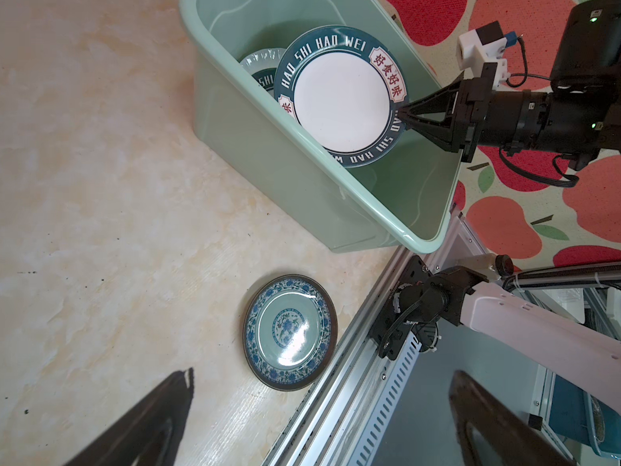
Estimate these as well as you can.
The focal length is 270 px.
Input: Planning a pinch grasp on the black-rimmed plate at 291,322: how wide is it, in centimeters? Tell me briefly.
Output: Somewhere near 14.7 cm.
